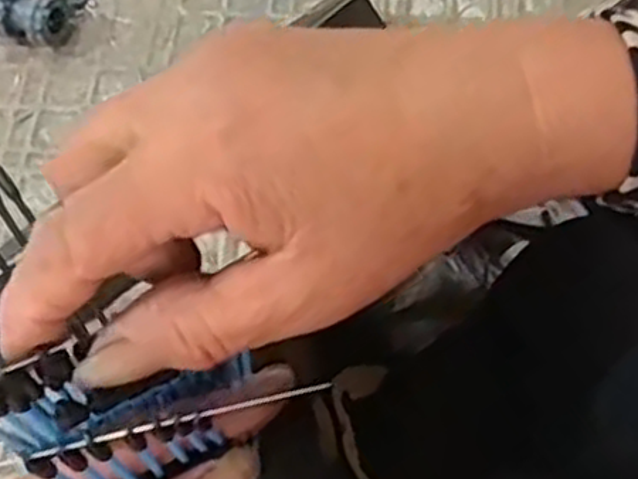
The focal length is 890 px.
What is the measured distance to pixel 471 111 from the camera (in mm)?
205

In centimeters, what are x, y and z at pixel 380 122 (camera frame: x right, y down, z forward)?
(1.4, -2.6, 19.9)

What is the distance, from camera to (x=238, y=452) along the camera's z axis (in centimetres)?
27.1

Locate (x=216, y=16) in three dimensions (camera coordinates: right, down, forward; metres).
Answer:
(-0.045, -0.100, 0.404)

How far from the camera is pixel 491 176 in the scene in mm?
206

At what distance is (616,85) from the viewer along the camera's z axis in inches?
8.27

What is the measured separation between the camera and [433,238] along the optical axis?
0.206m

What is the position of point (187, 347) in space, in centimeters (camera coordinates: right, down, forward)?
(-2.9, 2.5, 21.6)

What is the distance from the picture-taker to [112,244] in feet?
0.669

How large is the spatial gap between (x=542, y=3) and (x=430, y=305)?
0.623 m

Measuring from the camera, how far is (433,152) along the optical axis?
20.2cm

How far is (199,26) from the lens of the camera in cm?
40.4

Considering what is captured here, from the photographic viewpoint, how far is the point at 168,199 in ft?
0.652
